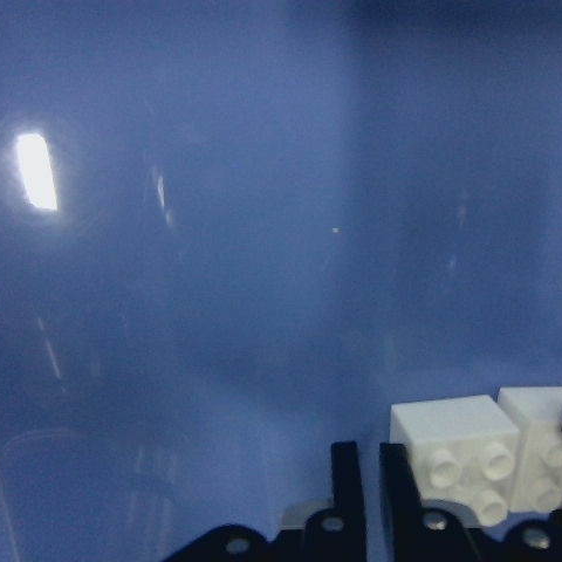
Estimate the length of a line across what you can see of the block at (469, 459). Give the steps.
True size ≈ 3.0 cm
Endpoints: (410, 457), (515, 462)
Size in pixels = √((515 − 410)² + (462 − 457)²) = 105 px
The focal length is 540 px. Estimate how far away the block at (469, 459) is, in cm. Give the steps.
Distance = focal length × true size / size in pixels = 540 × 3.0 / 105 = 15.4 cm
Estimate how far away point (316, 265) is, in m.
0.143
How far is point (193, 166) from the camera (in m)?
0.129
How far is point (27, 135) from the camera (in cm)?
12.0
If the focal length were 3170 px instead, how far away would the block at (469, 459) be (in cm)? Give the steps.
Distance = focal length × true size / size in pixels = 3170 × 3.0 / 105 = 90.6 cm
